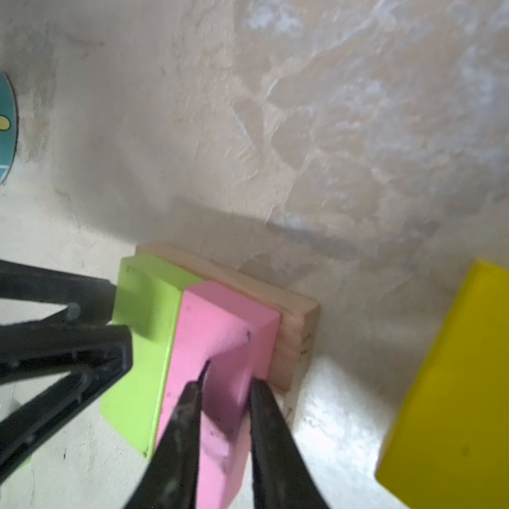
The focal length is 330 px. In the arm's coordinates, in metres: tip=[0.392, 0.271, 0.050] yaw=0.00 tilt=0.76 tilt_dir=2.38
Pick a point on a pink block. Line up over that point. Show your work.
Pink block: pixel (226, 328)
Where the gripper would land: (224, 402)
Offset right in the image ≈ 0.002 m
Offset up in the image ≈ 0.021 m
Image right, in the arm's axes = (cos(yaw), sin(yaw)) = (cos(0.00), sin(0.00)) = (1.000, 0.000)
Image up, in the arm's axes = (-sin(yaw), cos(yaw)) = (0.000, 1.000)
Move = offset right × image right + offset up × image up = 0.002 × (1.000, 0.000) + 0.021 × (0.000, 1.000) = (0.002, 0.021) m
Goal = tip + move = (0.392, 0.271) + (0.002, 0.021) = (0.394, 0.292) m
Length of the move = √(0.002² + 0.021²) = 0.021 m
Already lined up (within 0.02 m)? 0.021 ≥ 0.02, so no
